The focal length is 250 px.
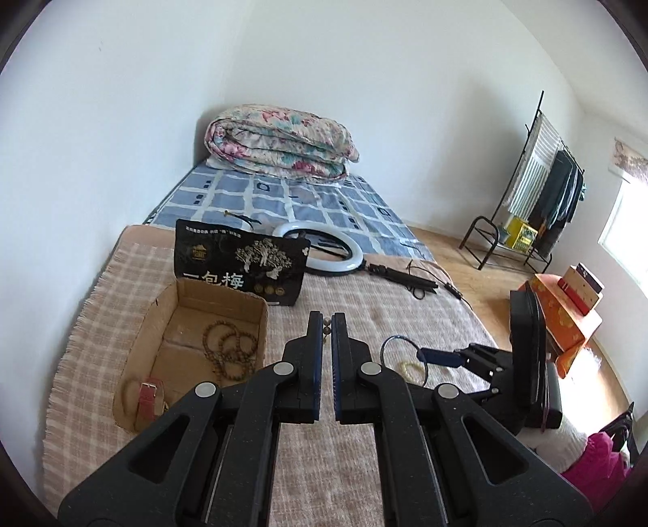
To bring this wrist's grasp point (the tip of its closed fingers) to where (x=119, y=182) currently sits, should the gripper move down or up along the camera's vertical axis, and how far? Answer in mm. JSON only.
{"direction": "up", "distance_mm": 199}

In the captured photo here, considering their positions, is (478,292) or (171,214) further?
(478,292)

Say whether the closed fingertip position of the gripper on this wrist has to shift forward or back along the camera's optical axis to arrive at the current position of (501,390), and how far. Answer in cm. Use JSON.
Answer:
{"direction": "forward", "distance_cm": 2.7}

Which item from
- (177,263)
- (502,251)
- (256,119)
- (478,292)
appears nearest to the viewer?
(177,263)

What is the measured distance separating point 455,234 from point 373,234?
1.739m

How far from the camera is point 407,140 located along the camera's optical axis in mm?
1635

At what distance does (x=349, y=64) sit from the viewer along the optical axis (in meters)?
1.255

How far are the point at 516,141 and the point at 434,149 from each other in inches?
41.16

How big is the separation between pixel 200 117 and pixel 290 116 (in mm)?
416

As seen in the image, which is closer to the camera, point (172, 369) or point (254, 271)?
point (172, 369)

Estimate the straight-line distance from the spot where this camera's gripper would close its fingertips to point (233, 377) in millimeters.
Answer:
266

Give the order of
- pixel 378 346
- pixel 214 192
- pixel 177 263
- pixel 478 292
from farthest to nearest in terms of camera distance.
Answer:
pixel 478 292
pixel 214 192
pixel 378 346
pixel 177 263

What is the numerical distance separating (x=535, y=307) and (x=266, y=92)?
5.364 feet

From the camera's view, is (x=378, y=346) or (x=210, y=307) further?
(x=378, y=346)

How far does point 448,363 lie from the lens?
0.244 metres

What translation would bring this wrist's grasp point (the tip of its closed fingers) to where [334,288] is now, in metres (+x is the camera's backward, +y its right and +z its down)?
(-0.441, 0.023, 0.039)

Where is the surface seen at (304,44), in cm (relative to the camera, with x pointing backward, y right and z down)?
(-112.9, -12.7, -130.4)

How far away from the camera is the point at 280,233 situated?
0.674 m

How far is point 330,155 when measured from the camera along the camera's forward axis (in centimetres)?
113.9

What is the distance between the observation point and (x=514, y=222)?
1834mm

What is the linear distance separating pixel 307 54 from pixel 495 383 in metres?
1.714

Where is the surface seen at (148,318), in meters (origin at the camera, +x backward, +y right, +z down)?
(-0.284, -0.252, 0.089)

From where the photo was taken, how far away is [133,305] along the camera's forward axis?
1.129 ft

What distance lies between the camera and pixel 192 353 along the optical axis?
321mm

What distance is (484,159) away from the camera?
1808 millimetres

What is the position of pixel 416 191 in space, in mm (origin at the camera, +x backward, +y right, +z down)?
(-1904, 744, -521)

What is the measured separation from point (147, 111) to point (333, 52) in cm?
129.9
